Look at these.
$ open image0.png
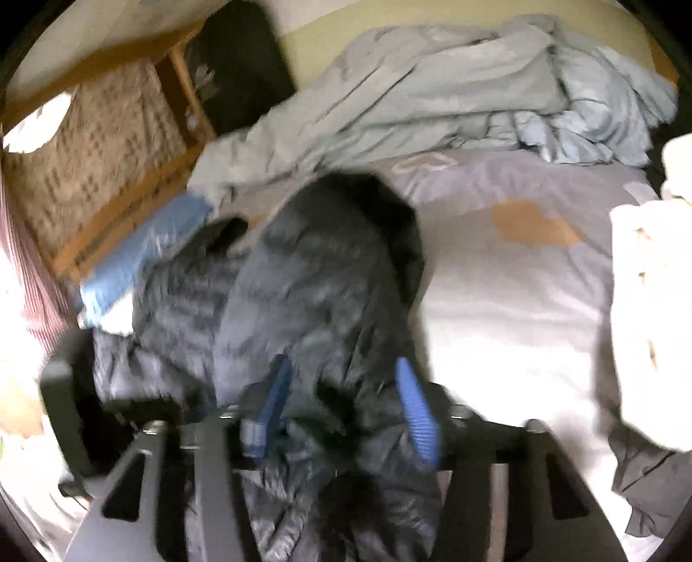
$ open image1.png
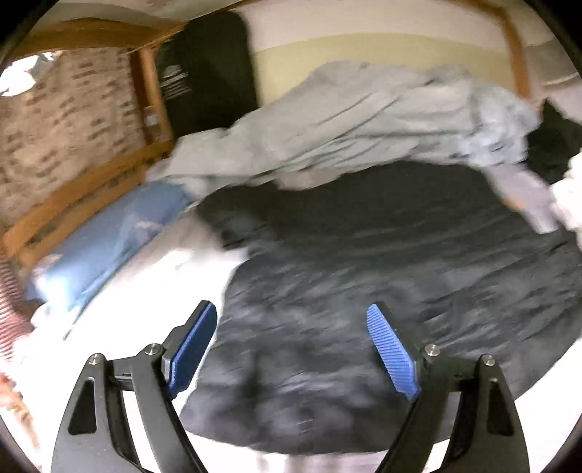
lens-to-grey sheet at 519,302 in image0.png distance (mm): 203
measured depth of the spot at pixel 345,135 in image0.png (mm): 578
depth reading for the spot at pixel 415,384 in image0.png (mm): 91
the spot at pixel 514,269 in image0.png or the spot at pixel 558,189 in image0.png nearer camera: spot at pixel 514,269 in image0.png
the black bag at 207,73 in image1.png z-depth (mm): 752
